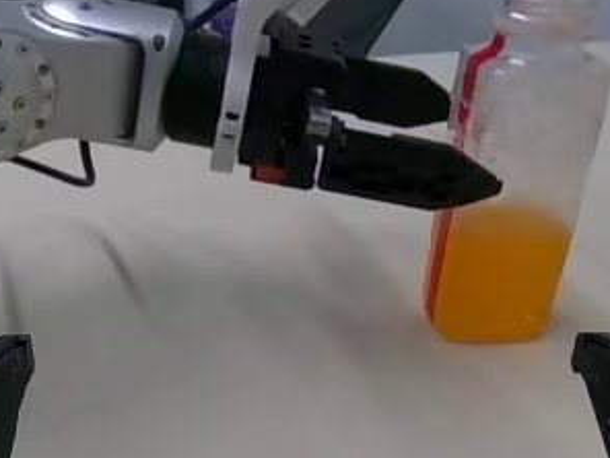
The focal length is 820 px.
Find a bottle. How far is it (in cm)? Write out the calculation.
Location: (532, 91)
Opposite edges: (465, 150), (585, 177)
Size in the image = √((585 − 465)² + (177 − 150)²) = 123 px
True size ≈ 4.9 cm
Distance = focal length × true size / size in the image = 820 × 4.9 / 123 = 32.7 cm
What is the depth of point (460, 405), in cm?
33.4
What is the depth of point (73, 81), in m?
0.33
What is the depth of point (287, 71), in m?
0.33
